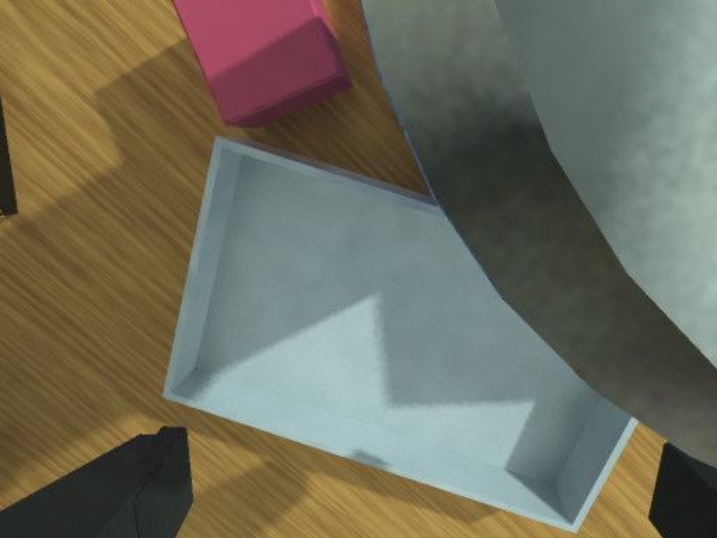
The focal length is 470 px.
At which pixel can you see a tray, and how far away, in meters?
(378,339), 0.147 meters

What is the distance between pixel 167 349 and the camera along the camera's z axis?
0.159m

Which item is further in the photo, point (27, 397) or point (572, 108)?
point (27, 397)

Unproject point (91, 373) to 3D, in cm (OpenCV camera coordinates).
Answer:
(-9.4, 3.7, 16.4)

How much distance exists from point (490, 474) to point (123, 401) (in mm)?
128

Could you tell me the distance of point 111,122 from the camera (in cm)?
14.0

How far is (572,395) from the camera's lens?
0.145 meters

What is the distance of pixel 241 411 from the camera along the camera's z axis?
14.2 centimetres

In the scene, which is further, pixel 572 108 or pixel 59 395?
pixel 59 395

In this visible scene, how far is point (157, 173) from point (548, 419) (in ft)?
0.471

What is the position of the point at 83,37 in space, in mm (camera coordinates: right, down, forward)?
(-79, -67, 134)

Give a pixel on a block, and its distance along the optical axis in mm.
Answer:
(263, 56), 106 mm

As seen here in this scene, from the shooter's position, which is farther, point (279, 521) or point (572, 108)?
point (279, 521)

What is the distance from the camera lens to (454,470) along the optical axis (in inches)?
5.74

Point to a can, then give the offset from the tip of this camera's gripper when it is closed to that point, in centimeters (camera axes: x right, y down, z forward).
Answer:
(579, 178), offset (-0.4, -4.1, -7.2)

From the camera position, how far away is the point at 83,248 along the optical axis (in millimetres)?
152

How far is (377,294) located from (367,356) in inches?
0.82

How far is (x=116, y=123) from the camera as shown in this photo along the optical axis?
14.0 cm

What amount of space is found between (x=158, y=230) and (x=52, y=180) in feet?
0.120

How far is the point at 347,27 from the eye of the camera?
0.127 metres
